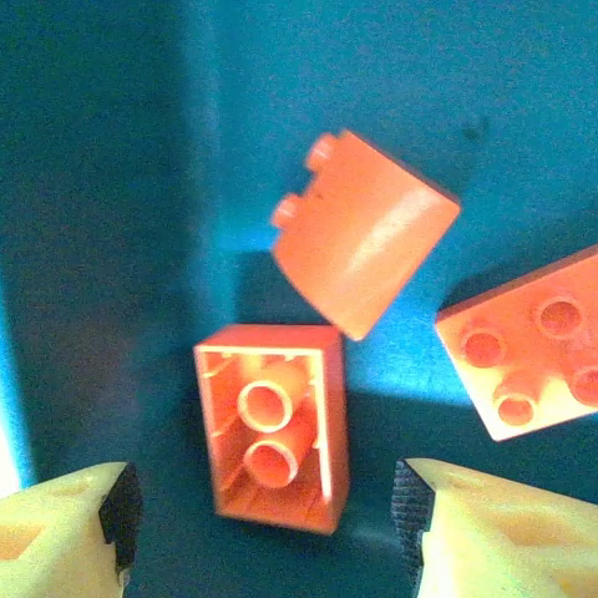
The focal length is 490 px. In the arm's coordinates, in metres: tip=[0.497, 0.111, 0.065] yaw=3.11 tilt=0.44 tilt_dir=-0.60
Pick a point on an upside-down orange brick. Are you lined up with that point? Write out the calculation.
Upside-down orange brick: at (277, 424)
Spot straight below the gripper: (310, 417)
Error right in the picture ≈ -0.007 m
Error up in the picture ≈ -0.001 m
Picture right, in the arm's axes = (cos(yaw), sin(yaw)) = (cos(3.11), sin(3.11)) = (-1.000, 0.032)
Picture up, in the arm's axes = (-sin(yaw), cos(yaw)) = (-0.032, -1.000)
Move = error right · picture right + error up · picture up = -0.007 · (-1.000, 0.032) + (-0.001) · (-0.032, -1.000) = (0.007, 0.001) m
New position = tip + move = (0.497, 0.111) + (0.007, 0.001) = (0.504, 0.112) m
Length of the move = √(0.007² + 0.001²) = 0.007 m
Lined up (within 0.02 m)? 0.007 < 0.02, so yes
